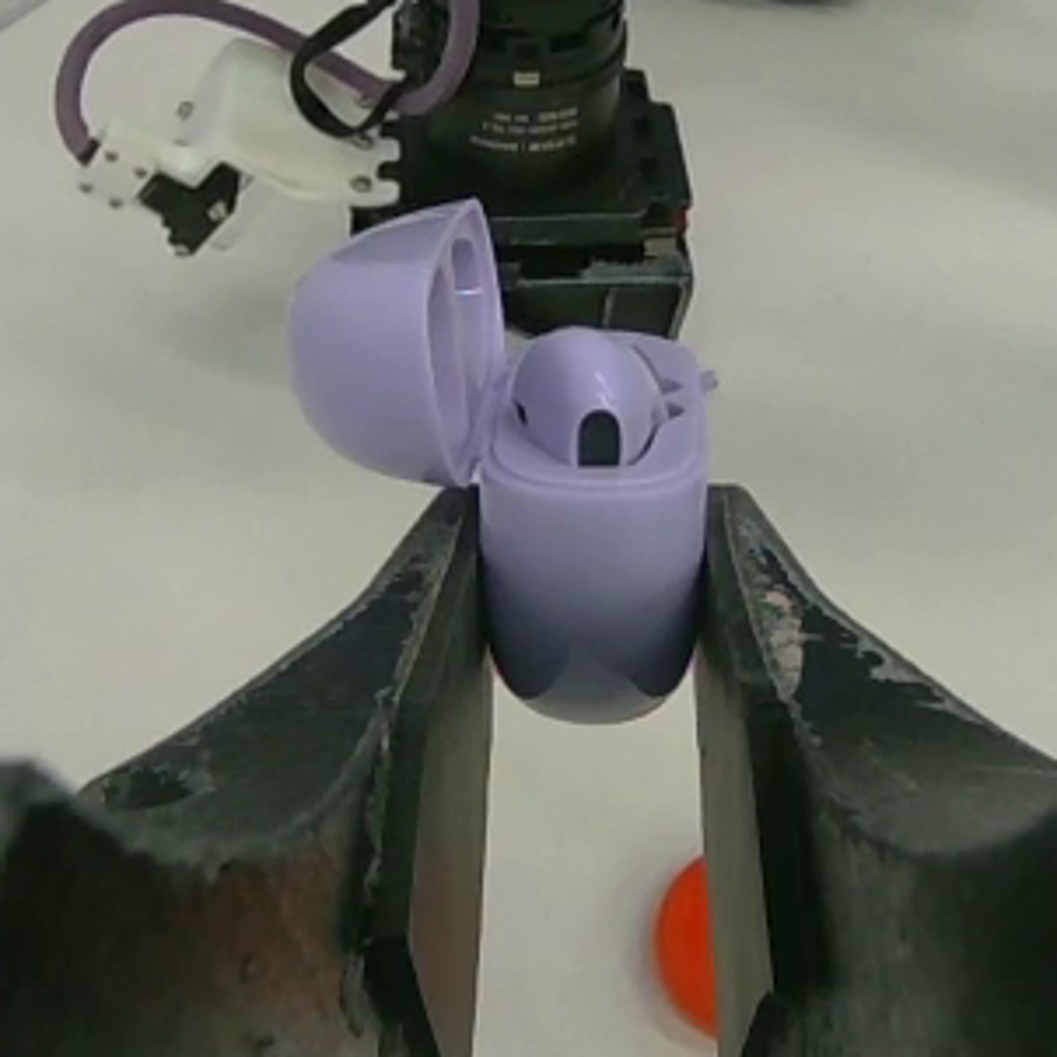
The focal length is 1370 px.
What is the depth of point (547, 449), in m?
0.12
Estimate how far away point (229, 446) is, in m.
0.49
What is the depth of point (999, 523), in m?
0.45
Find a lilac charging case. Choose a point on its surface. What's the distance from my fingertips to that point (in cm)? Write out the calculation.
Where the fingertips would meet: pixel (594, 513), depth ≈ 14.9 cm
Lilac charging case: pixel (582, 435), depth ≈ 11.6 cm
Ahead = object depth - fingertip depth = 11.6 - 14.9 = -3.3 cm
Right of the fingertips ≈ 0.0 cm
Down from the fingertips ≈ -1.1 cm
Straight-line distance = √(ahead² + right² + down²) = √((-3.3)² + 0.0² + (-1.1)²) = 3.5 cm
